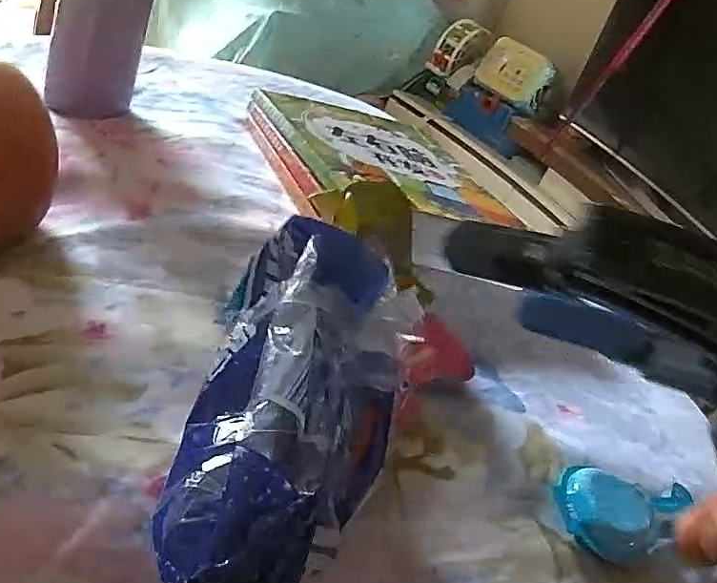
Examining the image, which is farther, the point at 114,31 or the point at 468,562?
the point at 114,31

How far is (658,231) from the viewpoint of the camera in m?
0.145

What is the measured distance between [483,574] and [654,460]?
166 millimetres

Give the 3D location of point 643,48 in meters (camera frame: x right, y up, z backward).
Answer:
(0.838, 0.738, -1.469)

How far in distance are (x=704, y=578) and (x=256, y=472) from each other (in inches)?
9.75

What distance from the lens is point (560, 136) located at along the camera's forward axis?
1.665m

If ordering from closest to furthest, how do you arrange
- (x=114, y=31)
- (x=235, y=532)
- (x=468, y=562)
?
(x=235, y=532), (x=468, y=562), (x=114, y=31)

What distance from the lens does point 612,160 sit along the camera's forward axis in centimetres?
161.1

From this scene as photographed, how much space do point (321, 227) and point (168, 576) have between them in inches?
4.04

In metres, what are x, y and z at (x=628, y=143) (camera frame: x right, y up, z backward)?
(0.784, 0.460, -1.555)

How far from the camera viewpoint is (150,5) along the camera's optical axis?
0.364 m

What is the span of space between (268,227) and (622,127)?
5.142ft

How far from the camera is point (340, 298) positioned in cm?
15.9

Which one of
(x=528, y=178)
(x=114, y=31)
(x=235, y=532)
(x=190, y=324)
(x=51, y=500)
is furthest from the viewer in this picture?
(x=528, y=178)

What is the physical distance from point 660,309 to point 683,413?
0.261 meters

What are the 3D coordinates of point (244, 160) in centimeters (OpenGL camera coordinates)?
(-7.1, 8.8, -38.2)

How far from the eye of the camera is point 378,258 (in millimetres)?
171

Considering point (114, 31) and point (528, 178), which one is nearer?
point (114, 31)

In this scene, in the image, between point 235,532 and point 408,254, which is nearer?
point 235,532

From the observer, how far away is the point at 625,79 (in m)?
1.530

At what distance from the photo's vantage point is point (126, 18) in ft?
1.153

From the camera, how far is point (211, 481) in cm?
11.0

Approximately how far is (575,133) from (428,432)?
1694 mm
